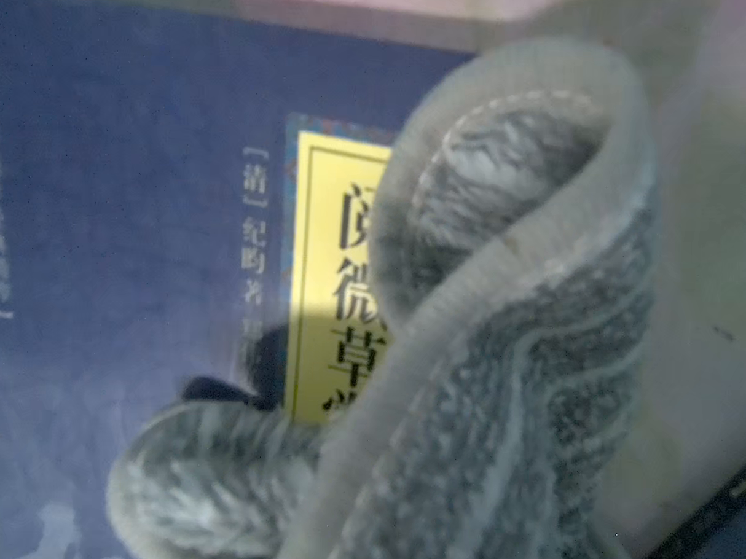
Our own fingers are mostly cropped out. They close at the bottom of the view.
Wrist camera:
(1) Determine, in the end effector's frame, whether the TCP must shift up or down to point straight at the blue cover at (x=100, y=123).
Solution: Move up.
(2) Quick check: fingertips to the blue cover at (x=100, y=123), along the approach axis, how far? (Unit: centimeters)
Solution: 2.2 cm ahead.
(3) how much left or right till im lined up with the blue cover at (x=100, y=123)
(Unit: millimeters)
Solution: 63 mm left or so.
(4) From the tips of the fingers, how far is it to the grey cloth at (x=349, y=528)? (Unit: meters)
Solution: About 0.050 m from the grey cloth at (x=349, y=528).
